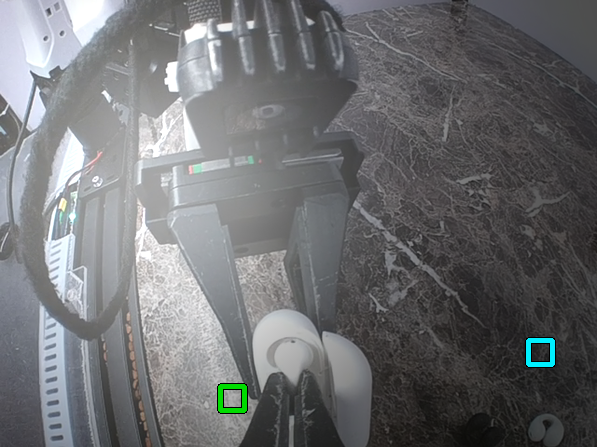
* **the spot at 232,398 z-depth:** 194 millimetres
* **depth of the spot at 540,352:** 168 millimetres
